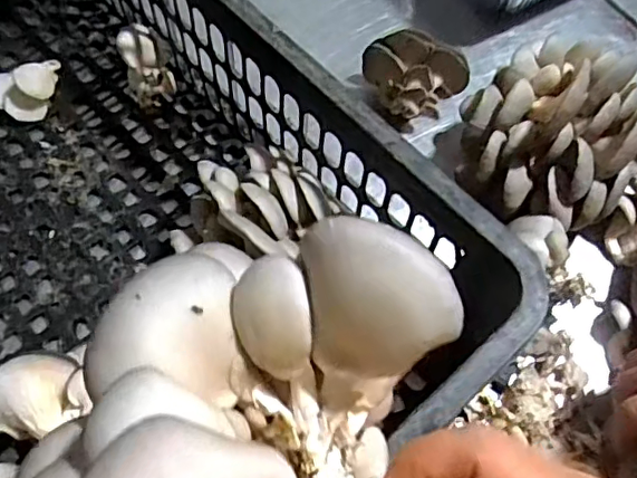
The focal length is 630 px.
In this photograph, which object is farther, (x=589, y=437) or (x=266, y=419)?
(x=589, y=437)

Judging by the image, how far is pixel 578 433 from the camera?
1.490 ft

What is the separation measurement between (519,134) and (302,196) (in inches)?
7.29

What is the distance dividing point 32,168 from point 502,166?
406 mm

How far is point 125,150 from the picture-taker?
0.575 m

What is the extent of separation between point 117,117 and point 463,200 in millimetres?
365

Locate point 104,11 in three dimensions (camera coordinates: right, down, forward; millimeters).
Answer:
(-217, -230, 640)

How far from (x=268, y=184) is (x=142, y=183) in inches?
6.61

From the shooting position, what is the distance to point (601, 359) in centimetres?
49.1

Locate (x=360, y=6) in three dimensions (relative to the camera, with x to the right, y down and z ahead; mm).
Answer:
(44, -242, 650)

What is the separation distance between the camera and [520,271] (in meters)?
0.347

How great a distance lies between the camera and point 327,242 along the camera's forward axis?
0.614 ft

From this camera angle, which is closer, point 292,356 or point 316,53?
point 292,356

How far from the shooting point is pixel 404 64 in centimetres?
55.1

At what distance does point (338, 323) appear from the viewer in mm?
191

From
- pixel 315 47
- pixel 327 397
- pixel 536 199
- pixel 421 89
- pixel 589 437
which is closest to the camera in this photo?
pixel 327 397

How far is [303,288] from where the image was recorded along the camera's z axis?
19.3 cm

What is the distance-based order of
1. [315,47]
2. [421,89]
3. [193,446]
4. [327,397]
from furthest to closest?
1. [315,47]
2. [421,89]
3. [327,397]
4. [193,446]

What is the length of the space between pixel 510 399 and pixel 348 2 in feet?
1.394

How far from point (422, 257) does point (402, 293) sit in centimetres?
1.2

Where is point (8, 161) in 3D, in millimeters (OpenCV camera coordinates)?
(-278, -69, 566)

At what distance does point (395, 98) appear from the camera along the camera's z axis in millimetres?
564
